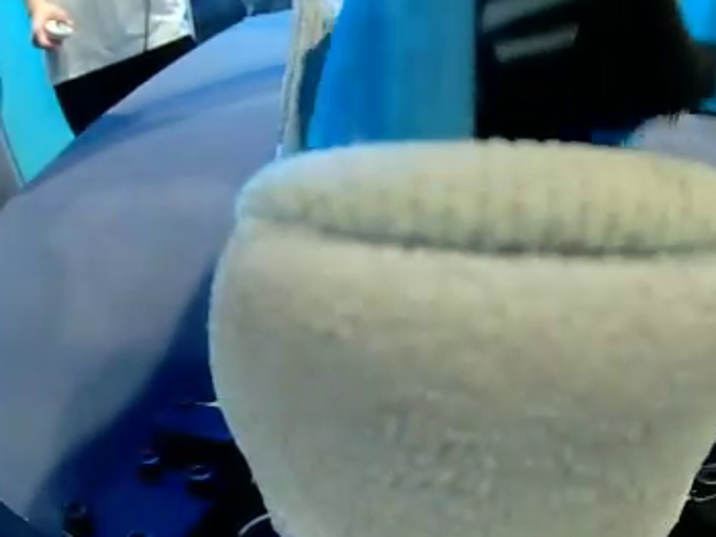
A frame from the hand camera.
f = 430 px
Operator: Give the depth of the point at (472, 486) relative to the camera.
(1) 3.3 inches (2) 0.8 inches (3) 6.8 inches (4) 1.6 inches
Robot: (4) 1.6 inches
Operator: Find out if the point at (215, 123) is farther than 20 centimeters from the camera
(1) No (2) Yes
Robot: (2) Yes
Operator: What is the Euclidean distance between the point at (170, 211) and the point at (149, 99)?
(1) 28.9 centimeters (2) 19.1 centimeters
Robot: (1) 28.9 centimeters
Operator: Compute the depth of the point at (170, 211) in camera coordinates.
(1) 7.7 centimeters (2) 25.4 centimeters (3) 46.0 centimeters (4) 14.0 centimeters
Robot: (2) 25.4 centimeters
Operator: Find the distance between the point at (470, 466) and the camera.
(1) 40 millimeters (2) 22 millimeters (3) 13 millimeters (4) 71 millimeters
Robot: (1) 40 millimeters
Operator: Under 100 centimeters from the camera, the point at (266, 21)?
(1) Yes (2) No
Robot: (1) Yes
